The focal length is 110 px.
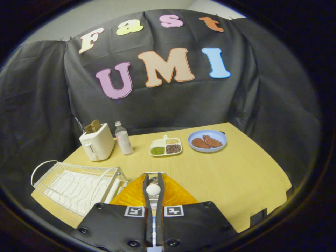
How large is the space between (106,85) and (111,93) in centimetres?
8.7

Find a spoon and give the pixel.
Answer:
(153,189)

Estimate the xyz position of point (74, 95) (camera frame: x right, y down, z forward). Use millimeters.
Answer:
(-815, -334, 731)

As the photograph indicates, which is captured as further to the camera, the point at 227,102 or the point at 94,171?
the point at 227,102

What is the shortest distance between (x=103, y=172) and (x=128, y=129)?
1.658 ft

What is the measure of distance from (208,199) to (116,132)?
1.540ft

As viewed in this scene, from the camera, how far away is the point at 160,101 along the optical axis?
76.1 cm

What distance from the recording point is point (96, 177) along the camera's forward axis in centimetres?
35.2

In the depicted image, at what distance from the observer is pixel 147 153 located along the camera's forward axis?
1.708ft

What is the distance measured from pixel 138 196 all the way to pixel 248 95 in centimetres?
94.3

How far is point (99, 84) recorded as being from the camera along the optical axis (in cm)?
71.8

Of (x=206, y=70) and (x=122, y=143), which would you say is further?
(x=206, y=70)

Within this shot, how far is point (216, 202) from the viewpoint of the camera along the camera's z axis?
0.24 meters

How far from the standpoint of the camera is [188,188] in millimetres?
310

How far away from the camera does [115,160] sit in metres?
0.48

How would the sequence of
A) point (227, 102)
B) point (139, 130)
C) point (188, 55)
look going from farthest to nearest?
point (139, 130), point (227, 102), point (188, 55)

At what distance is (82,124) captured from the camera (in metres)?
0.84

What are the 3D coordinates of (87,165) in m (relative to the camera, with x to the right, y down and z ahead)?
(-0.410, 0.232, 0.450)

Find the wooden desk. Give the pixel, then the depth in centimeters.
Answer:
(235,175), 31.9 centimeters
